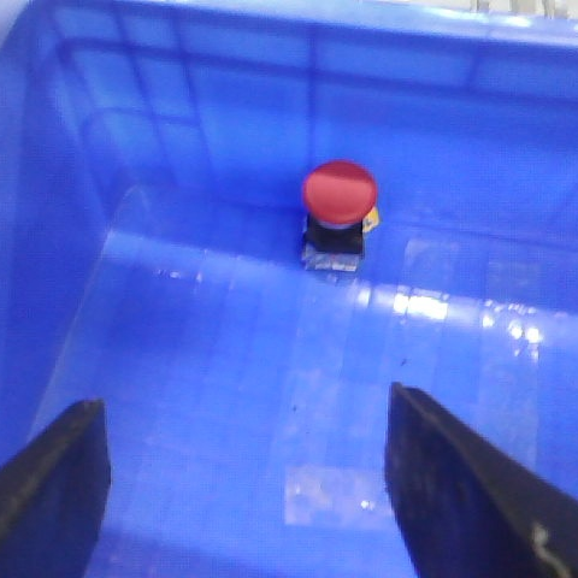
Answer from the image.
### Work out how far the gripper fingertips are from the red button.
0.205 m

